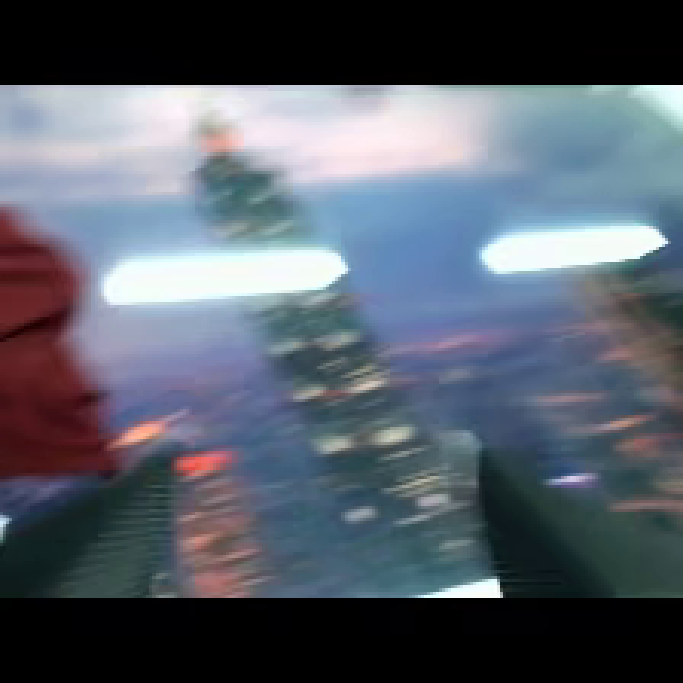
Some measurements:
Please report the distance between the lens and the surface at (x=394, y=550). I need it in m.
The camera is 0.54m from the surface at (x=394, y=550).
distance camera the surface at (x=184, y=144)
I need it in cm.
81cm from the camera.
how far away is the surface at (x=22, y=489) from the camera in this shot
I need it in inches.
20in.
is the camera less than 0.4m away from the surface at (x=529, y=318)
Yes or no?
no
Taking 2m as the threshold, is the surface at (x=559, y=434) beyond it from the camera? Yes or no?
no
